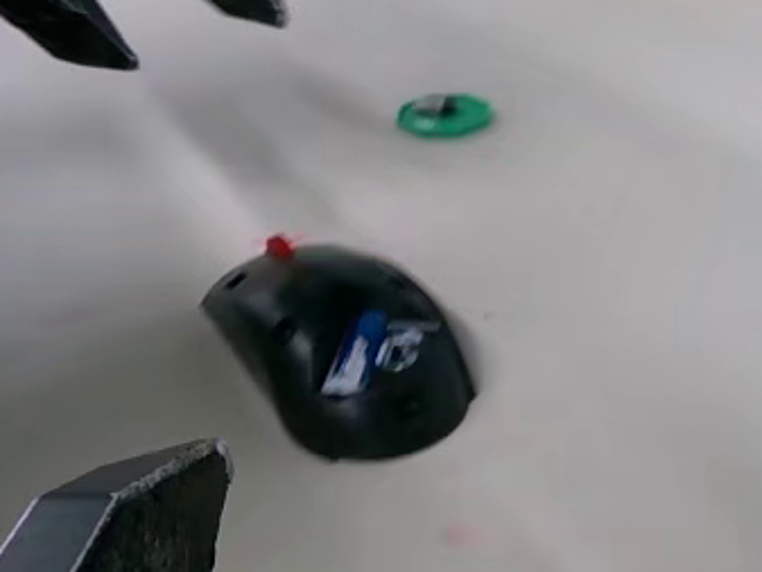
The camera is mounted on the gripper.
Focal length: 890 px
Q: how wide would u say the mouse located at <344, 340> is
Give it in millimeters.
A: 59 millimeters
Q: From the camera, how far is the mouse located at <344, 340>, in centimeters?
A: 26.1 centimeters
